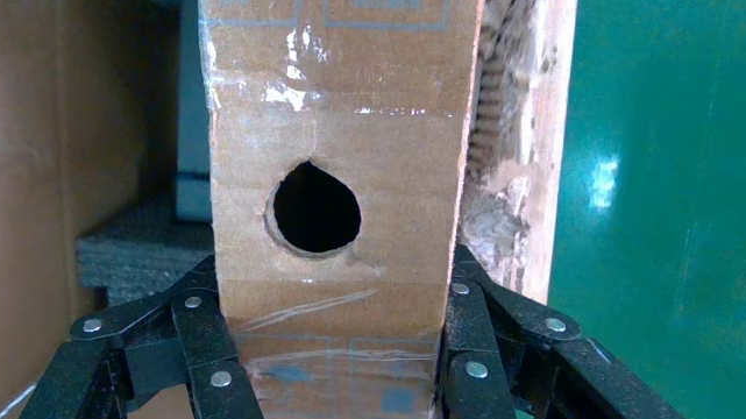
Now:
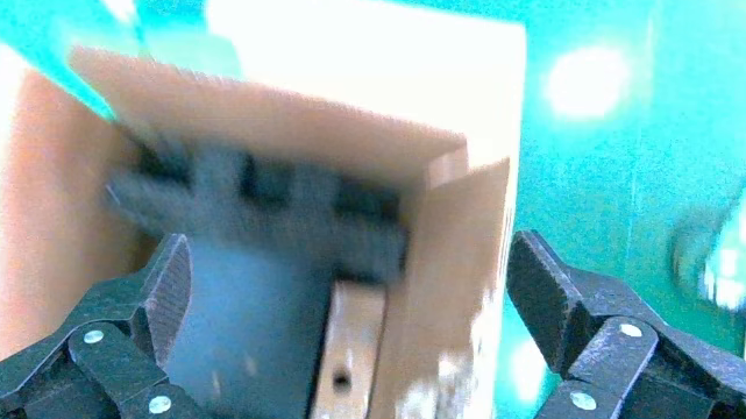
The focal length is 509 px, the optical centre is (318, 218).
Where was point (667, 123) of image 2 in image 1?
out of view
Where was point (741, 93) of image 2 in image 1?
out of view
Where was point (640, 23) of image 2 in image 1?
out of view
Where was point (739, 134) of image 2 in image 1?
out of view
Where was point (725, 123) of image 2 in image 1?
out of view
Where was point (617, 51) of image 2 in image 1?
out of view
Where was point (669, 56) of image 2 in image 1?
out of view
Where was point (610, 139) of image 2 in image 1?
out of view
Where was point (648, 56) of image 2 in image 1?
out of view
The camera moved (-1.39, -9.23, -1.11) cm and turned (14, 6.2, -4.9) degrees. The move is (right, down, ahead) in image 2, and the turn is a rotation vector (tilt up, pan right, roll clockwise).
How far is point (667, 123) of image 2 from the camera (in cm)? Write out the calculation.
Match in image 1: out of view, so can't triangulate
Depth by eye ≈ 45.1 cm
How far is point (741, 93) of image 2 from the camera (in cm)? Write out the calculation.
Match in image 1: out of view, so can't triangulate
Depth by eye ≈ 45.5 cm
